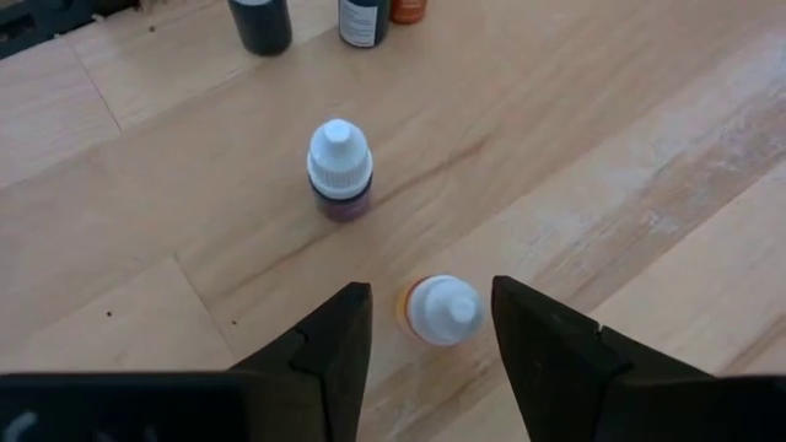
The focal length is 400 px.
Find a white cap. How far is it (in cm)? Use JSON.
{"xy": [440, 310], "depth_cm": 8.9}
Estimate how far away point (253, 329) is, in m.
0.123
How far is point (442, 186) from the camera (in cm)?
14.2
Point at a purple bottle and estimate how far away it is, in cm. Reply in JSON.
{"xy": [338, 170], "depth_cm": 10.0}
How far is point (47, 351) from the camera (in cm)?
11.6
